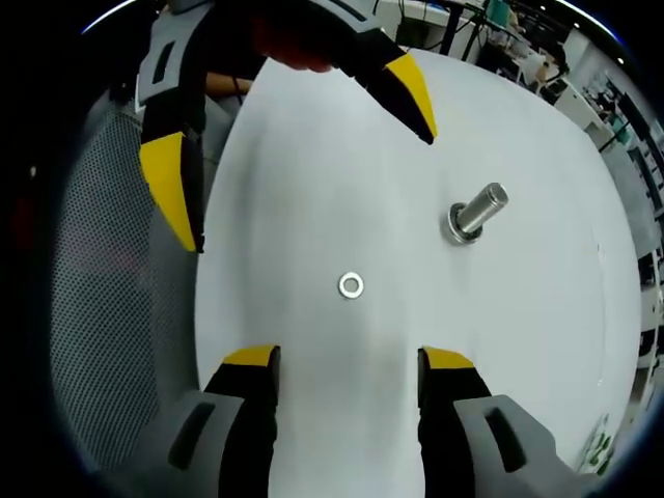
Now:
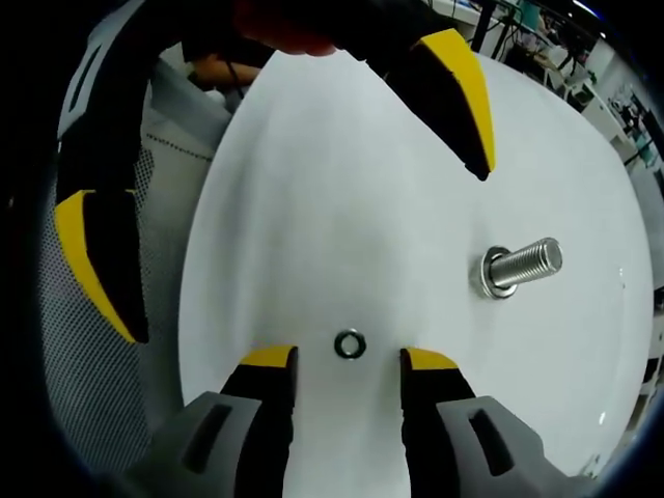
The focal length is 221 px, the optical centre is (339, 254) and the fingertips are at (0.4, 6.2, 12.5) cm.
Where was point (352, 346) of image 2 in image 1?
[352, 286]
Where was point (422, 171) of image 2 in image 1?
[394, 150]
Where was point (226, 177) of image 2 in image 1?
[233, 173]
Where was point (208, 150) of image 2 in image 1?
[213, 154]
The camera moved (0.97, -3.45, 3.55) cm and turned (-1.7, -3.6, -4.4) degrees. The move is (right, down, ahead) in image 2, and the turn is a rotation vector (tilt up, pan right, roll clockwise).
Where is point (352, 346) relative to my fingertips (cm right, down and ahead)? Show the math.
In image 1: (352, 286)
Lens distortion: too large to triangulate
Depth by eye ≈ 12.5 cm
Right of the camera ≈ 0.7 cm
Down from the camera ≈ 5.6 cm
Offset = (right, down, depth) - fingertips = (0.7, 5.6, 12.5) - (0.4, 6.2, 12.5) = (0.3, -0.6, 0.0) cm
Would closing now pinch that exact spot? yes
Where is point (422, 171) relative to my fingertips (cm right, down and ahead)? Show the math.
In image 1: (394, 150)
Lens distortion: too large to triangulate
Depth by eye ≈ 15.4 cm
Right of the camera ≈ 6.4 cm
Down from the camera ≈ -6.4 cm
Offset = (right, down, depth) - fingertips = (6.4, -6.4, 15.4) - (0.4, 6.2, 12.5) = (6.0, -12.6, 2.9) cm
Would closing now pinch that exact spot? no
